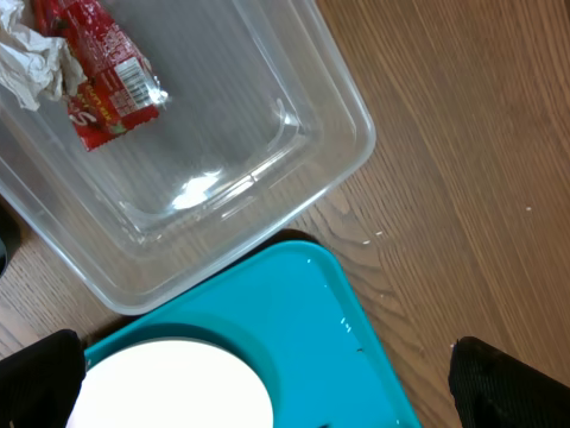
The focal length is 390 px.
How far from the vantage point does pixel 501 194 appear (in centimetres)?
38.5

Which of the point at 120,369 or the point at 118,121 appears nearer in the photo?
the point at 118,121

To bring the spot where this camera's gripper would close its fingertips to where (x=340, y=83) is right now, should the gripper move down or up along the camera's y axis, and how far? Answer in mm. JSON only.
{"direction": "up", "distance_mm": 106}

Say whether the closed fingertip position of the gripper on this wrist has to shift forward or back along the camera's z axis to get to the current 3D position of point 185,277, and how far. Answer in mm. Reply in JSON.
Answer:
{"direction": "forward", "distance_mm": 129}

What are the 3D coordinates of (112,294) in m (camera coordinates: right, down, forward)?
(-0.101, 0.047, 0.220)

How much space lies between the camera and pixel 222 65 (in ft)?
0.963

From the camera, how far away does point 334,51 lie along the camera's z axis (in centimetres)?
21.0

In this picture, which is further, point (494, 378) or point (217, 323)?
point (217, 323)

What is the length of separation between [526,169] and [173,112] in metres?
0.336

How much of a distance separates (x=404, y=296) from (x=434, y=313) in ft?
0.140

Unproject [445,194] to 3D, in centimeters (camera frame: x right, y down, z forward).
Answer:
(15.2, -1.9, 37.0)

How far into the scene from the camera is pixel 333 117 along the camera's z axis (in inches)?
12.45

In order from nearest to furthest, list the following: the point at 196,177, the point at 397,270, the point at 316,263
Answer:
the point at 196,177 → the point at 316,263 → the point at 397,270

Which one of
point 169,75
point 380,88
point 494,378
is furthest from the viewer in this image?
point 380,88

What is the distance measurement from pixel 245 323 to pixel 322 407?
0.131 m

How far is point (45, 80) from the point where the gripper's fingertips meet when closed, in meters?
0.219

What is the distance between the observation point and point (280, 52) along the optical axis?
30.0cm

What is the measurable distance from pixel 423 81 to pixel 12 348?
0.414 metres

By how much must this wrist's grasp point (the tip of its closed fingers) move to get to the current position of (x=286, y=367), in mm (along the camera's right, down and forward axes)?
(6, 115, 278)

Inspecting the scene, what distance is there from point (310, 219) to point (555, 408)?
0.281 meters

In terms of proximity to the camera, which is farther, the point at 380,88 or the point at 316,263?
the point at 316,263

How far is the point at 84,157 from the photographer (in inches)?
11.18

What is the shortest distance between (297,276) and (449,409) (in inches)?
10.16

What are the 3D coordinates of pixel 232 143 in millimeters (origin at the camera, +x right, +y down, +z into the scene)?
(-43, -57, 309)

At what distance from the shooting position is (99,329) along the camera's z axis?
0.321m

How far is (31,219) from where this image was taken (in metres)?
0.208

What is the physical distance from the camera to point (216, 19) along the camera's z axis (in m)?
0.285
